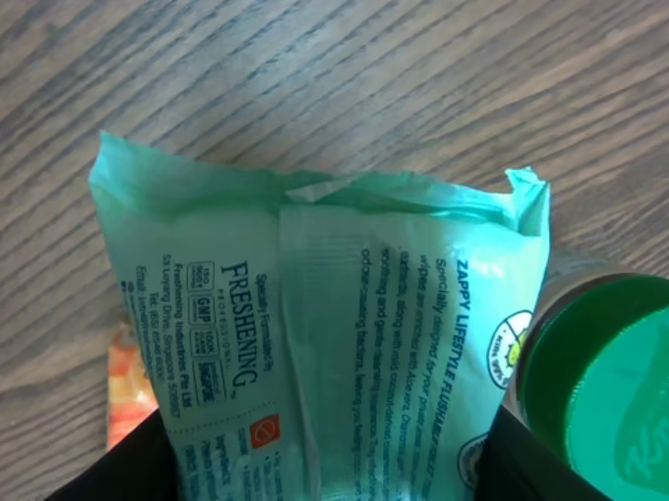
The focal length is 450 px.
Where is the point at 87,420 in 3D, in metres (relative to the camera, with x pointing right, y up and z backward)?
(-0.107, -0.074, -0.191)

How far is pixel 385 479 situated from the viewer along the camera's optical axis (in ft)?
0.23

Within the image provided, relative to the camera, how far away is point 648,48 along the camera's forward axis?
18.7 cm

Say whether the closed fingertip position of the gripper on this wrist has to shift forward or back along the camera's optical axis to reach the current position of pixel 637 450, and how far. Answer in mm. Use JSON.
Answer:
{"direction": "forward", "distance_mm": 21}

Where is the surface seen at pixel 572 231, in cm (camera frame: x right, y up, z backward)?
(10.4, 0.8, -20.1)

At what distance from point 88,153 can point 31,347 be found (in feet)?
0.28

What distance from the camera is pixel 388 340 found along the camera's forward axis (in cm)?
6.8

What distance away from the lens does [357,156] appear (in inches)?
7.15

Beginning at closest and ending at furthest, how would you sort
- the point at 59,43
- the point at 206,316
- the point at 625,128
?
the point at 206,316 → the point at 59,43 → the point at 625,128

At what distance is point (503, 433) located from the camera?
67 millimetres

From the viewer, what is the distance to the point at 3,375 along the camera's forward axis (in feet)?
0.60

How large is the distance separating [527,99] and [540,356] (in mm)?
112

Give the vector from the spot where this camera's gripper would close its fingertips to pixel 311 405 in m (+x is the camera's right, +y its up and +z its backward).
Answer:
(0.000, 0.011, 0.027)

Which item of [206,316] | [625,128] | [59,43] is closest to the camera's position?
[206,316]

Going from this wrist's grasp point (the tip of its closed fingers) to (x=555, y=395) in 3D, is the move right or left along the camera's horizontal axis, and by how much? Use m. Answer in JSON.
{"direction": "right", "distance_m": 0.060}

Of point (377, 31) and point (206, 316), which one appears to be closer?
point (206, 316)

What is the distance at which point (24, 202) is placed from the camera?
0.554 feet

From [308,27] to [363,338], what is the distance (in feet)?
0.46

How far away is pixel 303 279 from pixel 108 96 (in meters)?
0.14

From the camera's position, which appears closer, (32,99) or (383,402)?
(383,402)

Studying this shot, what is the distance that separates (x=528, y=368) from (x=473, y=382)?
6.8cm

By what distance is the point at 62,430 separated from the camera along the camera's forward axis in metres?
0.19

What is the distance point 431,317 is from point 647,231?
18.8 cm

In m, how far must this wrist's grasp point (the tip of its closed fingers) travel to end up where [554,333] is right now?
0.07

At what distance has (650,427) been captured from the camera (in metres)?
0.12

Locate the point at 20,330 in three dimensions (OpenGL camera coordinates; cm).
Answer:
(-12.8, -3.3, -17.9)

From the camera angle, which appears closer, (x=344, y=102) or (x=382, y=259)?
(x=382, y=259)
